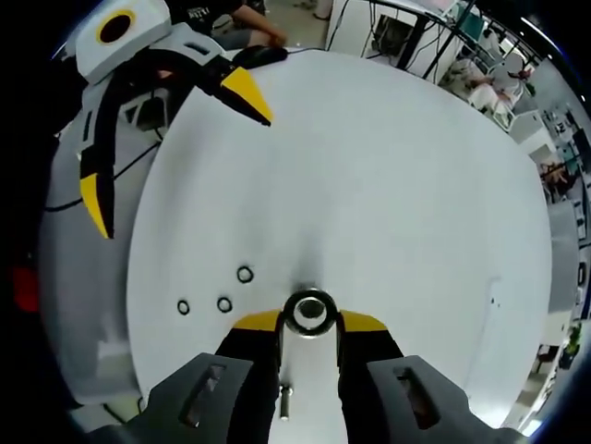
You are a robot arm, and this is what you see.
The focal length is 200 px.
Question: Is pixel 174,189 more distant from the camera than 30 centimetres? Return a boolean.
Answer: false

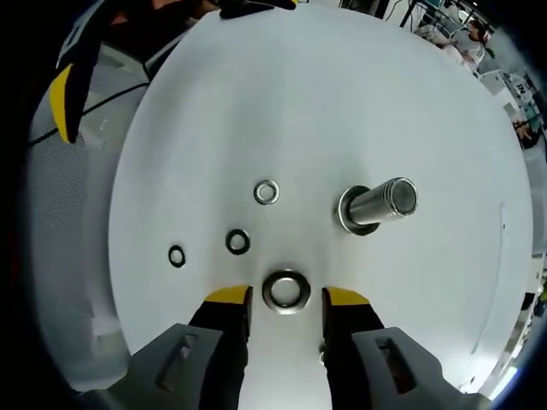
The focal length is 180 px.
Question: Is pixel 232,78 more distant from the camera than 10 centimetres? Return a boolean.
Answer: true

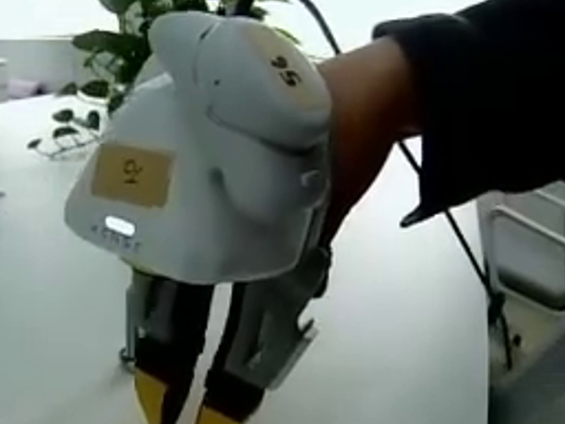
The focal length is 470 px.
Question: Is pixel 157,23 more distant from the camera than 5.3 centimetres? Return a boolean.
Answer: true

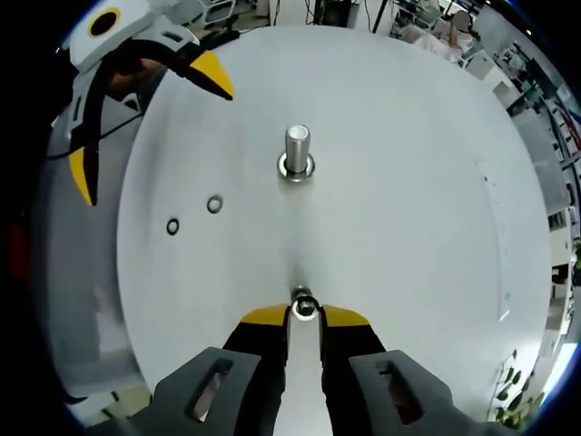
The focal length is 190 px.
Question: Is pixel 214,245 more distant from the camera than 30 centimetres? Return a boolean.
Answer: false

